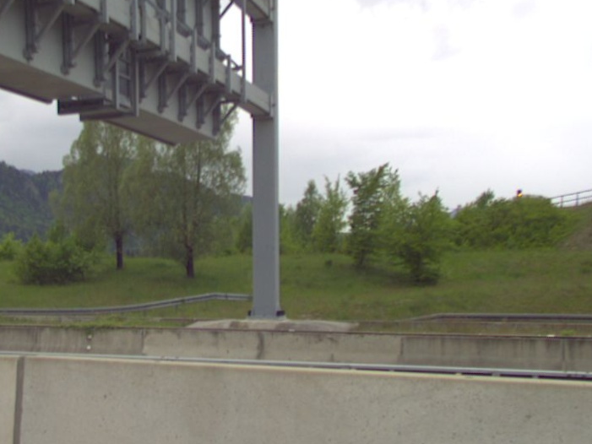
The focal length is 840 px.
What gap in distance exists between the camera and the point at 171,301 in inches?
1851

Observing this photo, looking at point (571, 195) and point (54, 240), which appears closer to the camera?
point (54, 240)

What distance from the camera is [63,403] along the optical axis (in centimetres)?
452

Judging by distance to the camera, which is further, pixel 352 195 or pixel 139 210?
pixel 352 195

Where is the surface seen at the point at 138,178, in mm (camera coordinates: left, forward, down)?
(9457, 50713, -2618)

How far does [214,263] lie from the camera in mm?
60586

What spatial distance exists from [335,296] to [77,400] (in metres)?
43.9

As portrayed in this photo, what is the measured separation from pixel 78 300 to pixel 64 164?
517 inches

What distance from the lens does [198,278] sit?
52.8 meters

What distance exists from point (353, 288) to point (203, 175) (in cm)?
1187

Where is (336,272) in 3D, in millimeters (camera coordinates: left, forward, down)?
(-2330, 54125, 3062)

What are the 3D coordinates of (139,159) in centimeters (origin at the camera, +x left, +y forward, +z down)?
(942, 5071, -370)

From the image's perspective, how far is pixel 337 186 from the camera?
65.2 meters

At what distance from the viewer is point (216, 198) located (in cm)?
5027

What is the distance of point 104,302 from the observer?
156ft

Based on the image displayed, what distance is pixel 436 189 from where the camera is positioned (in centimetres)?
6431

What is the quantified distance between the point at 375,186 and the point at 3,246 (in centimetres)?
3208

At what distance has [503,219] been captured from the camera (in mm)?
64483

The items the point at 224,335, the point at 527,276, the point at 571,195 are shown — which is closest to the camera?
the point at 224,335

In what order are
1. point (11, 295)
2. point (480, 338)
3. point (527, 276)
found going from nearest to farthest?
point (480, 338) → point (11, 295) → point (527, 276)

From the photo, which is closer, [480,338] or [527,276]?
[480,338]

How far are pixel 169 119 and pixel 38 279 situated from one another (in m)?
37.9

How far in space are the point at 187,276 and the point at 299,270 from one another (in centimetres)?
739
